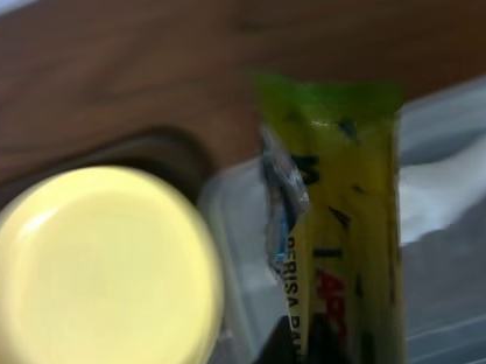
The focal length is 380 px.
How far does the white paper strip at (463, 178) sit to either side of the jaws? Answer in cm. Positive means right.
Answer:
11.0
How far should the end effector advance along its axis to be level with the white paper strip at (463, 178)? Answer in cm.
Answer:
16.7
